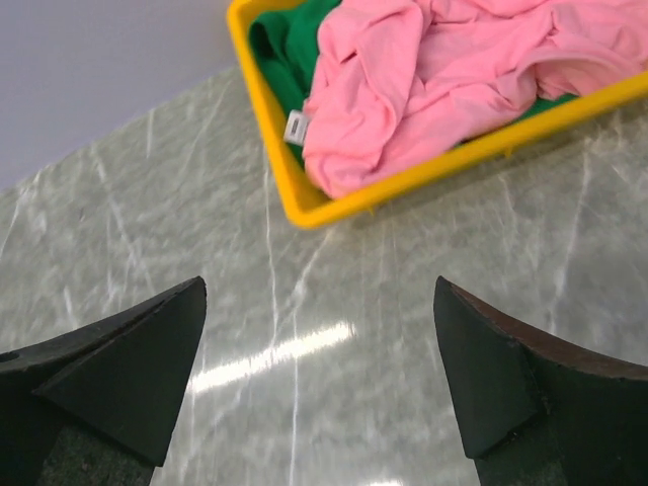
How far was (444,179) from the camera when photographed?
14.15 inches

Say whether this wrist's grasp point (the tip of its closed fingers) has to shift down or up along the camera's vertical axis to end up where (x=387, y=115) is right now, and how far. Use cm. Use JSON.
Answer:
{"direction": "up", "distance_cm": 12.3}

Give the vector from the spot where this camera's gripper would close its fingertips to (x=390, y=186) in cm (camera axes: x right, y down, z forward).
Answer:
(5.0, -6.0, 15.8)

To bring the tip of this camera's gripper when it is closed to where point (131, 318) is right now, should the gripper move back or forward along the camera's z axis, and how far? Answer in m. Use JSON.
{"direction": "back", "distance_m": 0.046}

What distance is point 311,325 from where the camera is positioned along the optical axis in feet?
1.208

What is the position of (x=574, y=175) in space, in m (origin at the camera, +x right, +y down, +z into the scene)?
(0.203, -0.055, 0.330)

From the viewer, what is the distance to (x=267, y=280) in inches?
15.29

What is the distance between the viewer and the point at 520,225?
33.5cm

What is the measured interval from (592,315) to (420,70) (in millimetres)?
250

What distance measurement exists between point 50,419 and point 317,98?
13.31 inches

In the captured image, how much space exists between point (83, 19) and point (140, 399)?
399 millimetres

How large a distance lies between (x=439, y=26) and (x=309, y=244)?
0.237m

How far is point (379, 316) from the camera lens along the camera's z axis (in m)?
0.353

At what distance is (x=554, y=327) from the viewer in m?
0.313

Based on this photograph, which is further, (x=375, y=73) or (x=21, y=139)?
(x=21, y=139)

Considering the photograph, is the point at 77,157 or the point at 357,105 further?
the point at 77,157

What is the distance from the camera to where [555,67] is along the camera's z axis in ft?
0.999

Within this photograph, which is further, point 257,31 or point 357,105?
point 257,31

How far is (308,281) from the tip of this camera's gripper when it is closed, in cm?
22.9

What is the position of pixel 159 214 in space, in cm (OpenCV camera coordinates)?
(-19.2, -3.0, 44.0)

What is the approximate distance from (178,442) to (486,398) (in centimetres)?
37.6

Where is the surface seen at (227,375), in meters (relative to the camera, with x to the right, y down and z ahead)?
(-0.101, 0.129, 0.381)

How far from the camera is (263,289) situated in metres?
0.388

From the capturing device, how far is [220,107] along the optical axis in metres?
0.444

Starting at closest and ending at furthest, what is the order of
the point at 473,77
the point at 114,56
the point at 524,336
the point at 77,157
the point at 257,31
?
1. the point at 524,336
2. the point at 473,77
3. the point at 257,31
4. the point at 114,56
5. the point at 77,157

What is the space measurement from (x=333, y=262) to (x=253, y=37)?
227 millimetres

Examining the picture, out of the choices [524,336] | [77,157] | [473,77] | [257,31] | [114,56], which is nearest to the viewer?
[524,336]
